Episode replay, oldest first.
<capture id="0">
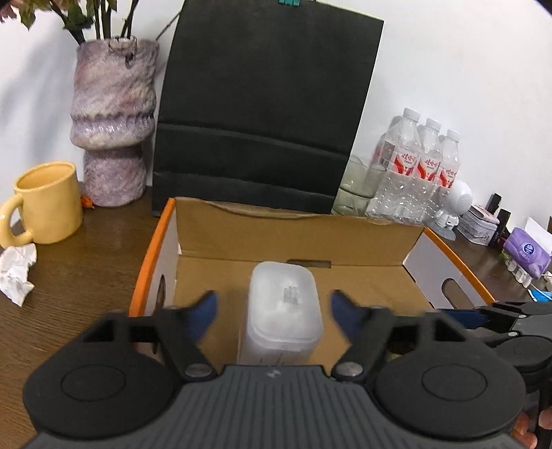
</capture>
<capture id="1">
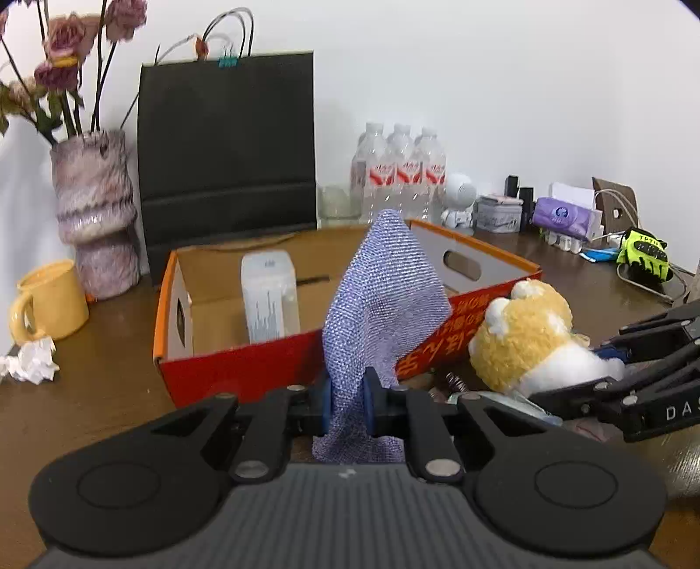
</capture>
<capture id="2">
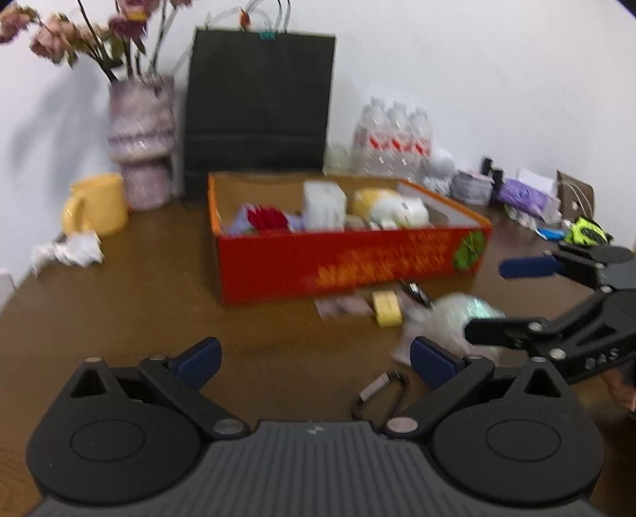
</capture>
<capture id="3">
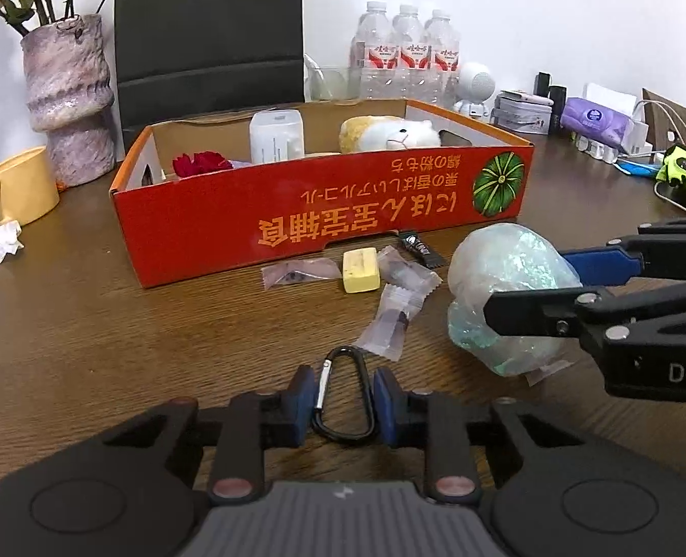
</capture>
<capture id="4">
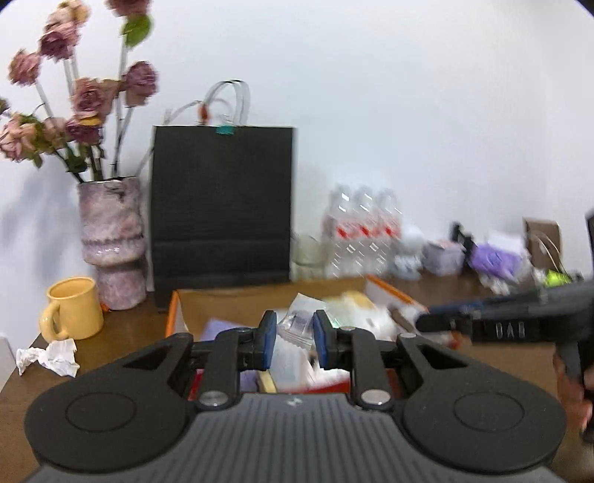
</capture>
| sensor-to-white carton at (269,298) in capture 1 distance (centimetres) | 24 |
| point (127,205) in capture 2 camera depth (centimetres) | 46 |
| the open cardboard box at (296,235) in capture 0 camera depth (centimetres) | 29 |
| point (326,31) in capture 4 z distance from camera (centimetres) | 53 |
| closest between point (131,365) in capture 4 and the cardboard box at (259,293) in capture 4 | point (131,365) in capture 4 |
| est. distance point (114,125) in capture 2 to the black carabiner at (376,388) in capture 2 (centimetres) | 53 |
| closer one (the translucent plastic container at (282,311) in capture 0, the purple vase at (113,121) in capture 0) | translucent plastic container |
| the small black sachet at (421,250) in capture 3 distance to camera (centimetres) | 27 |
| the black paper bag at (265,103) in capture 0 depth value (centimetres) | 29 |
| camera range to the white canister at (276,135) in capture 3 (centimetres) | 27 |
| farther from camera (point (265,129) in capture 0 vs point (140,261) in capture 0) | point (265,129) in capture 0 |
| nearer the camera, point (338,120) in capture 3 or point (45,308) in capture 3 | point (45,308) in capture 3 |
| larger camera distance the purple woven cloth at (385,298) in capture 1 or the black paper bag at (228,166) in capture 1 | black paper bag |
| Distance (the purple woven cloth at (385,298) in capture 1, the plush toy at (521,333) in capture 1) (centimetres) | 8 |
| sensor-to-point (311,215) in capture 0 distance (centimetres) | 28 |
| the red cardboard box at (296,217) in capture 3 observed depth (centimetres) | 25 |
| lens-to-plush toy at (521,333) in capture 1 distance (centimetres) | 17 |
